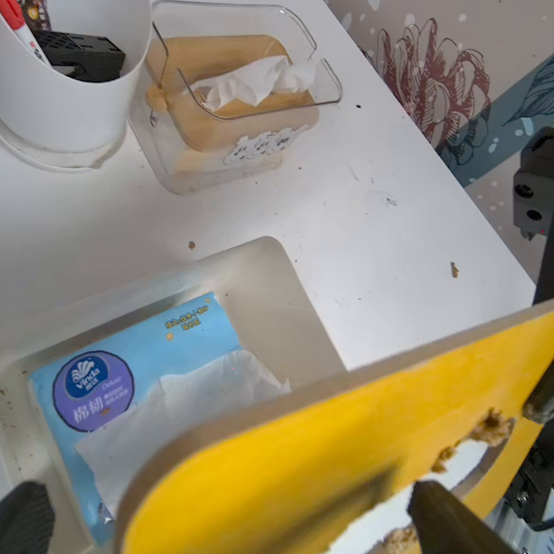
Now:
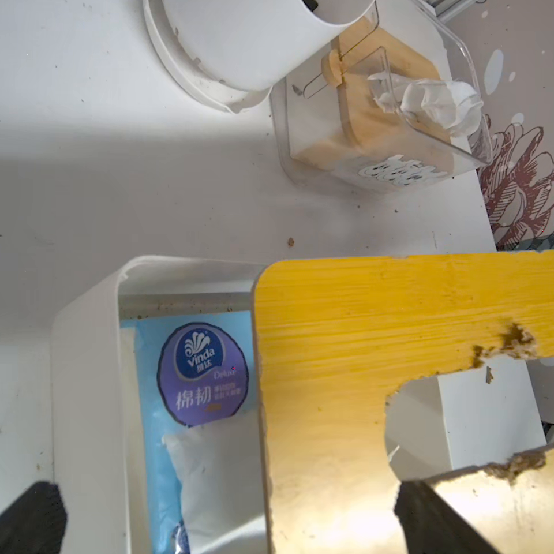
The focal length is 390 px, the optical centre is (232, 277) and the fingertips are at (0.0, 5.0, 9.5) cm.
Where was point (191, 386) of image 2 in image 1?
[83, 402]
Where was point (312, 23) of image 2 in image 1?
[99, 89]
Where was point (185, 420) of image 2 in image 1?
[86, 428]
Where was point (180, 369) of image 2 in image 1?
[71, 393]
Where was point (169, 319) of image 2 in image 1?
[55, 362]
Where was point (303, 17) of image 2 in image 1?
[88, 90]
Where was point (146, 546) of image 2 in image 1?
[80, 526]
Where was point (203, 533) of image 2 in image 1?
[118, 501]
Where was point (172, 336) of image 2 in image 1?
[60, 372]
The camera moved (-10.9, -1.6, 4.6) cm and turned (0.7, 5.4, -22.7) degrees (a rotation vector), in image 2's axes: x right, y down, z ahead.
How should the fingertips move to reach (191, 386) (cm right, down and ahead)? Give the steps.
Match in image 1: (83, 402)
Lens distortion: small
Corrected for the turn = (83, 402) rotated by (-0.7, -5.4, 22.7) degrees = (-1, 335)
Disparity in x = -1 - 191 = -192 px
Pixels from centre = -1 - 232 = -233 px
Depth = (focal length * move right - pixels from centre * move ahead) / disparity = (390 * (-10.9) - (-233) * 4.6) / (-192) = (-4251 - (-1071.8)) / (-192) = -3179.2 / (-192) = 16.6 cm
Right of the camera: about -1.8 cm
Down from the camera: about 4.4 cm
Offset = (right, down, depth) - fingertips = (-1.8, 4.4, 16.6) - (0.0, 5.0, 9.5) = (-1.8, -0.6, 7.1) cm
Is that point where the fingertips would close? no
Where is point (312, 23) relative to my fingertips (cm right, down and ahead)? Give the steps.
Match in image 1: (99, 89)
Lens distortion: small
Corrected for the turn = (99, 89) rotated by (-0.7, -5.4, 22.7) degrees = (144, 45)
Disparity in x = 144 - 312 = -168 px
Pixels from centre = 144 - 232 = -88 px
Depth = (focal length * move right - pixels from centre * move ahead) / disparity = (390 * (-10.9) - (-88) * 4.6) / (-168) = (-4251 - (-404.8)) / (-168) = -3846.2 / (-168) = 22.9 cm
Right of the camera: about 4.7 cm
Down from the camera: about -14.0 cm
Offset = (right, down, depth) - fingertips = (4.7, -14.0, 22.9) - (0.0, 5.0, 9.5) = (4.7, -19.0, 13.4) cm
Is that point where the fingertips would close? no
